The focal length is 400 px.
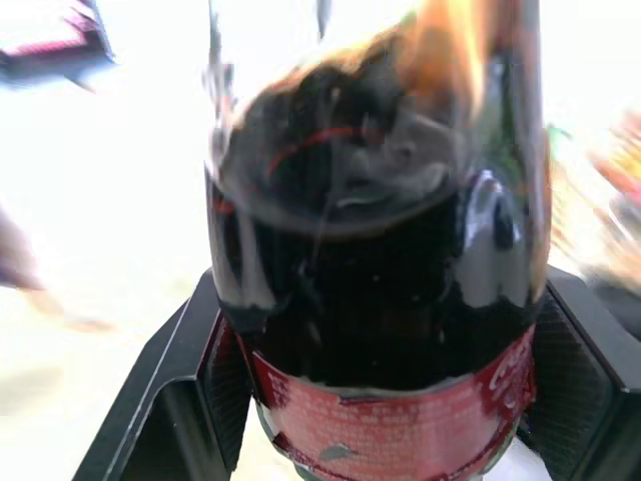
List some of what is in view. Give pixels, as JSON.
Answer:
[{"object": "cola bottle", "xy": [387, 302]}]

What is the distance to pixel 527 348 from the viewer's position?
0.205ft

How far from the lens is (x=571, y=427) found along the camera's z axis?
2.37 inches

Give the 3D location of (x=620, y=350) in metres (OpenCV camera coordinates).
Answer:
(0.045, 0.016, 0.058)

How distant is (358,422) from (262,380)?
16mm

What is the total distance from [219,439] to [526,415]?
0.172 ft

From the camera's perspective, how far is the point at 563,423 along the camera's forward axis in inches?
2.42

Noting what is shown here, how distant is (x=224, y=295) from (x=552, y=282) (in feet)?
0.185

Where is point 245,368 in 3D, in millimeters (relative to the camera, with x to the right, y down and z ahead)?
(-12, 22, 69)

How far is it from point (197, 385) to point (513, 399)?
0.050 metres

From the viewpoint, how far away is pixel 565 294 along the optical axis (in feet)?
0.220

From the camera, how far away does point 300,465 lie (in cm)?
6.5

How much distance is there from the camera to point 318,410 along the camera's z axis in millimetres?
58

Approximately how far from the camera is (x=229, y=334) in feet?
0.216

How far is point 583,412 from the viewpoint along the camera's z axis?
0.058 meters
